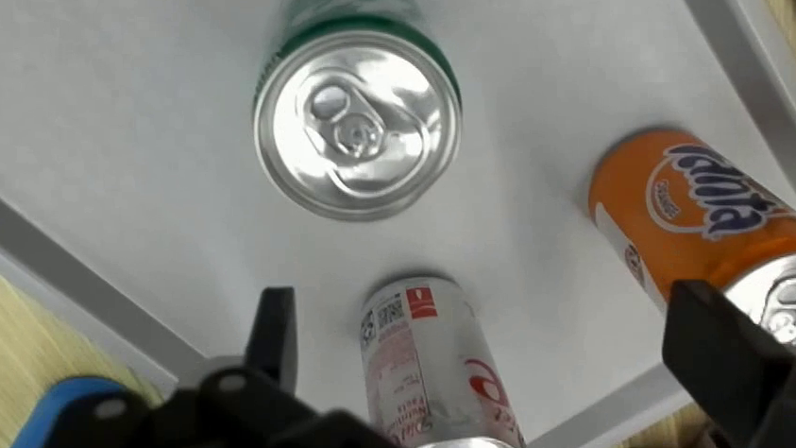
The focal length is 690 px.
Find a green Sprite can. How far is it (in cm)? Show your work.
Position in the image: (356, 102)
Opposite edges: (266, 66), (459, 121)
Span in the image = sqrt((459 - 266)^2 + (121 - 66)^2) = 201 px
Real span ≈ 5.3 cm
Depth = focal length * real span / span in the image = 690 * 5.3 / 201 = 18.2 cm
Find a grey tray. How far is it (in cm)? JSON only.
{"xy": [11, 43], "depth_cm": 26.4}
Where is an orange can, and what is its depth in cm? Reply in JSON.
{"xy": [696, 225], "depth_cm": 23.6}
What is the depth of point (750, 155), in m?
0.31
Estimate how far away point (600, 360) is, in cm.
36.1
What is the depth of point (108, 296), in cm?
31.8
